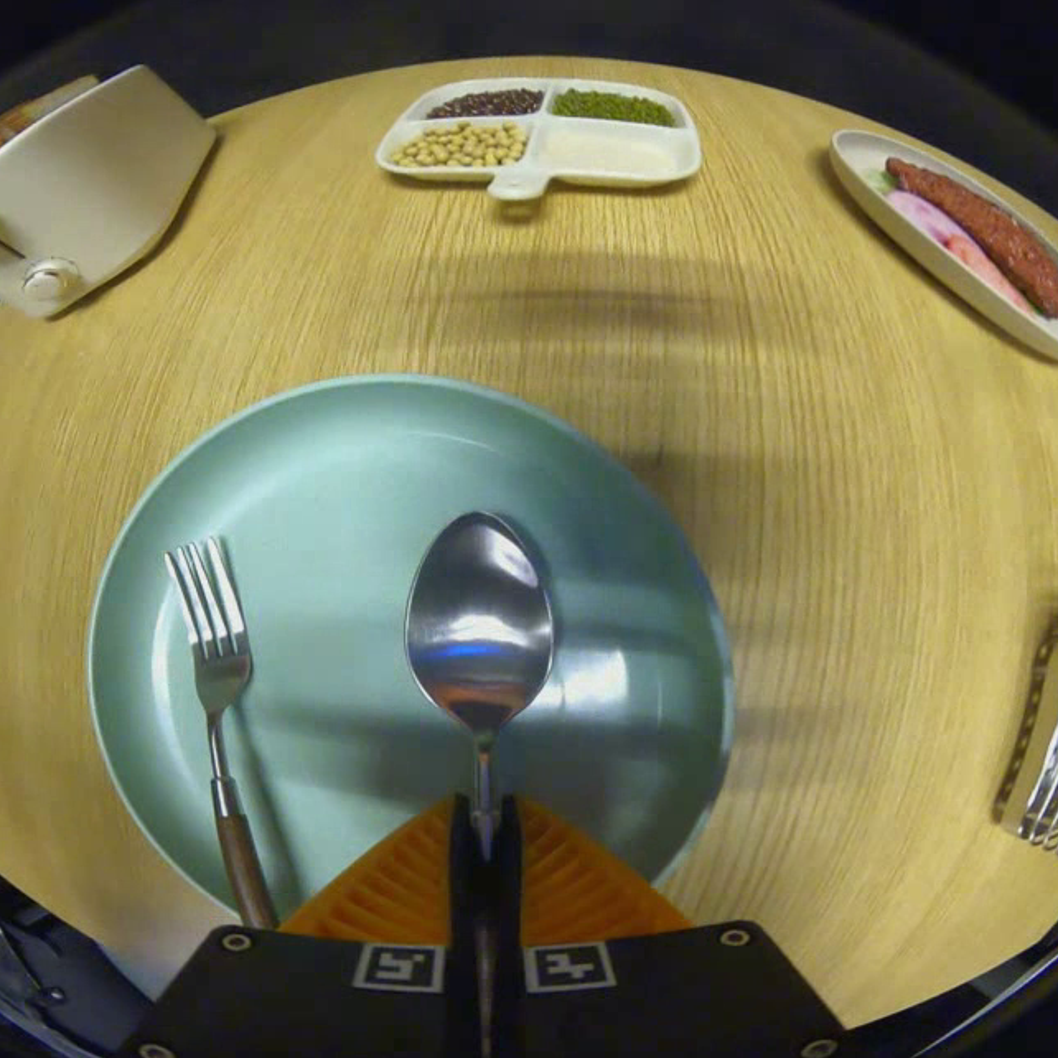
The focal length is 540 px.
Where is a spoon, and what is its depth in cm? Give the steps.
Location: (477, 602)
Edge pixels: (421, 685), (543, 685)
Span in pixels = 543 - 421 = 122 px
Actual span ≈ 3.5 cm
Distance = focal length × actual span / span in pixels = 540 × 3.5 / 122 = 15.5 cm
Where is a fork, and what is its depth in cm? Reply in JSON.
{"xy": [198, 569], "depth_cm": 17.6}
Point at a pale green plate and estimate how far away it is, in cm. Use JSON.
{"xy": [330, 478], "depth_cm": 17.3}
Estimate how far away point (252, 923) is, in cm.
12.9
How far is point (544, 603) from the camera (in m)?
0.153
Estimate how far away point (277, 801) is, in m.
0.172
